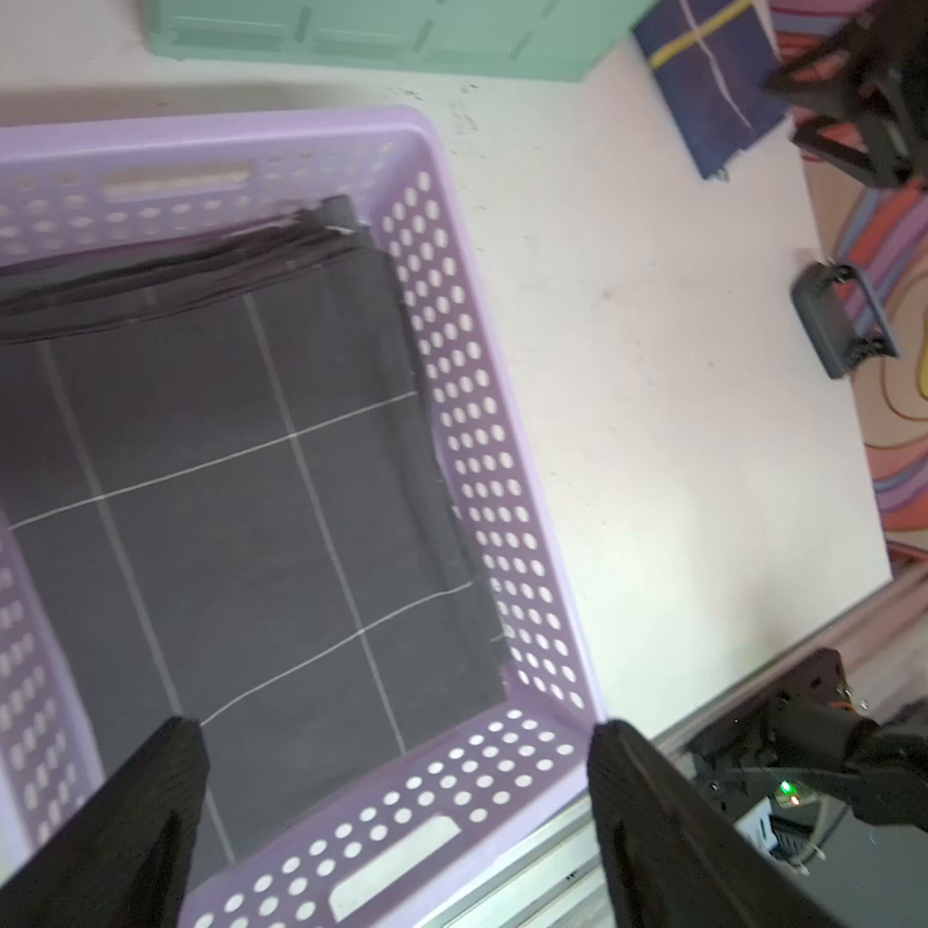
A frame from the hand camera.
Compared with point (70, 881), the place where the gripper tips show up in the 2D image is higher.
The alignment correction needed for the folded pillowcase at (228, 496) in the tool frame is 8 cm left and 4 cm down.
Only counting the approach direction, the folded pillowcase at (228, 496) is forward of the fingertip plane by 15 cm.
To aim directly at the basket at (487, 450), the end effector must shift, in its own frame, down.
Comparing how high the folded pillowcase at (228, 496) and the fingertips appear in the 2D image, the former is higher.
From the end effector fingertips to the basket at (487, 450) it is 21 cm.
